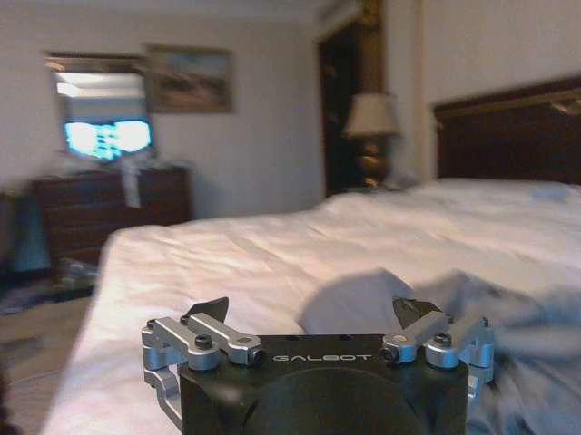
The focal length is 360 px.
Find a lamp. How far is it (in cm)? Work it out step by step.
Position in the image: (372, 122)
Opposite edges: (361, 166), (380, 94)
Apparent size = sqrt((380 - 361)**2 + (166 - 94)**2) = 74 px
Physical size ~ 57.6 cm
Depth = focal length * physical size / apparent size = 360 * 57.6 / 74 = 280.2 cm
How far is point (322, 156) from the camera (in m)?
4.11
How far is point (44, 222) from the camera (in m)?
2.73
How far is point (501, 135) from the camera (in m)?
2.06
